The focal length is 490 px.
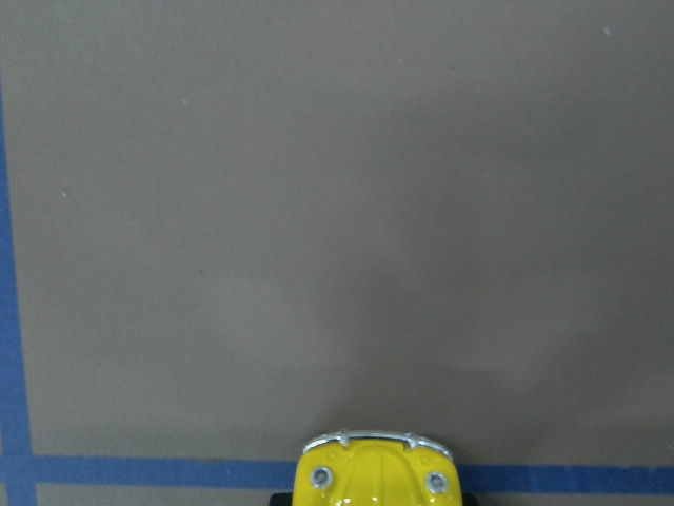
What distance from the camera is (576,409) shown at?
159 mm

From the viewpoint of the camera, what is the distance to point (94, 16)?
145mm

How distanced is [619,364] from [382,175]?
97 mm

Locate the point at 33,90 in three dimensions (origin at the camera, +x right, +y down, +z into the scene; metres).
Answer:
(-0.093, -0.050, 0.149)

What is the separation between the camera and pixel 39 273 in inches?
6.15

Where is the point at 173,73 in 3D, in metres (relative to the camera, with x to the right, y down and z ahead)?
(-0.049, -0.055, 0.147)

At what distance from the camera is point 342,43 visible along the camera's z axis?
145 mm

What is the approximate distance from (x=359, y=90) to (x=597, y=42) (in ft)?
0.23

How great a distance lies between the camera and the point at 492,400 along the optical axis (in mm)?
159

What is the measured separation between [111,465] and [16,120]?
0.12 metres

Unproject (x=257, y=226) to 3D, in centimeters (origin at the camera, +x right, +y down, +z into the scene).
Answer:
(-2.5, -0.9, 15.3)

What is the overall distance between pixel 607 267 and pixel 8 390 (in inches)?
7.79

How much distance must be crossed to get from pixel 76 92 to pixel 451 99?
0.11 meters

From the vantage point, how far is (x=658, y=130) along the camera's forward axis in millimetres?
146

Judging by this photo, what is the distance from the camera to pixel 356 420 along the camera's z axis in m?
0.16

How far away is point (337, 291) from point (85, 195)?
0.08 meters

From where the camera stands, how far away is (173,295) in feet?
0.51

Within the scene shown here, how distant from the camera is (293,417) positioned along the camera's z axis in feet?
0.53
